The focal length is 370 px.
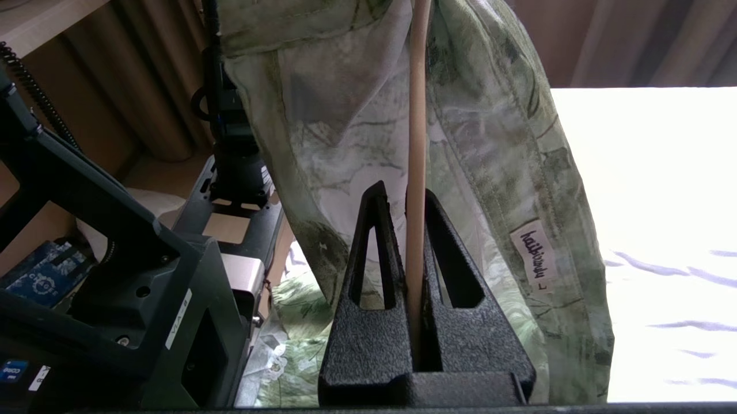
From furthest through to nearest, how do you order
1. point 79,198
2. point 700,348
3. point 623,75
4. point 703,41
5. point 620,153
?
point 623,75
point 703,41
point 620,153
point 700,348
point 79,198

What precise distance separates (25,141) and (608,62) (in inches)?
68.15

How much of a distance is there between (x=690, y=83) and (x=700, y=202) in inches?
40.25

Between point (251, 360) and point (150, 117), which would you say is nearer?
point (251, 360)

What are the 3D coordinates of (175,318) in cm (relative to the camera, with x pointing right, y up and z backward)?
(-13.1, -7.4, -24.6)

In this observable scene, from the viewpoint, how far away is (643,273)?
0.462 m

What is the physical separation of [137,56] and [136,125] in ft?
1.195

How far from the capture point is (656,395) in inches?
14.79

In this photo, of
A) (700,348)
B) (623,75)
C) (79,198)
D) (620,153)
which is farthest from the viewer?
(623,75)

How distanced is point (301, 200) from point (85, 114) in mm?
1933

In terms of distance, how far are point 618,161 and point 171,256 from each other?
659 millimetres

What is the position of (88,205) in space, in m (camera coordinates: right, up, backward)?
(-0.169, 0.002, -0.220)

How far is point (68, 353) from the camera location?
0.194 metres

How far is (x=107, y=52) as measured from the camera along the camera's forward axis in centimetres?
150.4

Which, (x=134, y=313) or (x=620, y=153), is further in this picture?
(x=620, y=153)

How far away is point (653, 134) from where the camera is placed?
0.643 metres

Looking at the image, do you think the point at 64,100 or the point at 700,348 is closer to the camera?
the point at 700,348

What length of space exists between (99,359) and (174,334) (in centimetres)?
4.7

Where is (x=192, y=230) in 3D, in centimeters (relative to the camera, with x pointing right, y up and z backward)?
(-27.5, -3.5, -56.8)

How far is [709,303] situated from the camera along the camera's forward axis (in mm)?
427

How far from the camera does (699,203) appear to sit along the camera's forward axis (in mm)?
532

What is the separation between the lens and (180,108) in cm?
167.9

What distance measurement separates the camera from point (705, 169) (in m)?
0.577
